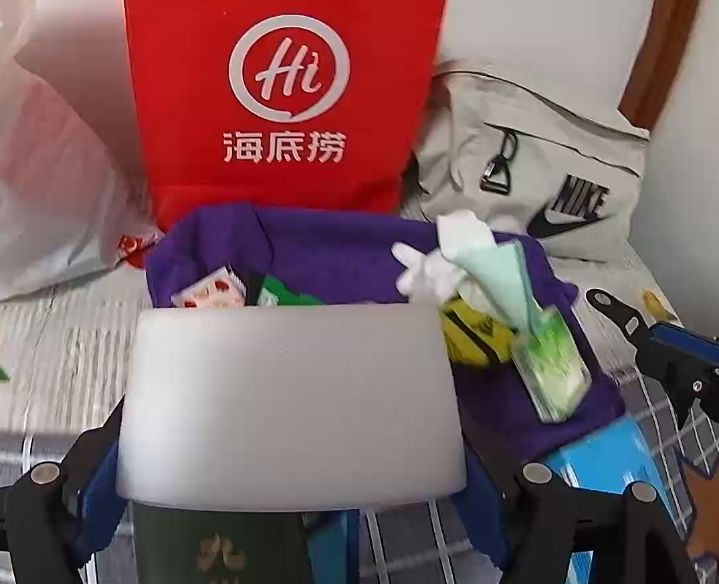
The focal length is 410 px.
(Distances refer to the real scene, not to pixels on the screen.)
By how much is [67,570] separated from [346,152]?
0.324 m

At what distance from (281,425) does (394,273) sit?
28.3cm

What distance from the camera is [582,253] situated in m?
0.444

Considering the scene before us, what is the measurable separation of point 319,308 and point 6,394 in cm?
26.4

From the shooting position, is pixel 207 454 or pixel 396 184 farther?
pixel 396 184

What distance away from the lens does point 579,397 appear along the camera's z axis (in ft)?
0.932

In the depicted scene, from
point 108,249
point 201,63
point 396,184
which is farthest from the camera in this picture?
point 396,184

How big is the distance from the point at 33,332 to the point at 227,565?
236mm

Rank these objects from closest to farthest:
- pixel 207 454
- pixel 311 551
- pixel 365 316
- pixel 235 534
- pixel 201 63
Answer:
pixel 207 454 < pixel 365 316 < pixel 235 534 < pixel 311 551 < pixel 201 63

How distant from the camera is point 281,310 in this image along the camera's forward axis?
10.0 centimetres

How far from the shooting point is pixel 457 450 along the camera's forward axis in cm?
8.9

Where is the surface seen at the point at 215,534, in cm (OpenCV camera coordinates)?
(-5.8, 10.7, 14.8)

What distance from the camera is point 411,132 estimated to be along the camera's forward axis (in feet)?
1.067

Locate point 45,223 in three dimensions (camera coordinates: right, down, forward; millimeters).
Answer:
(-211, -47, 217)

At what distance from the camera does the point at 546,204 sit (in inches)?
15.05

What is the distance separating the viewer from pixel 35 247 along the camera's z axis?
0.222 meters

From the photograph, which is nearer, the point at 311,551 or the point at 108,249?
the point at 311,551

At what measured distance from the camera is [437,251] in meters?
0.330

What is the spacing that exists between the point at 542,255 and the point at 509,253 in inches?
4.81

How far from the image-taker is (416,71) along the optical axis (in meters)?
0.283

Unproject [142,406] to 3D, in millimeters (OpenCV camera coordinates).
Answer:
(-49, 27, 82)
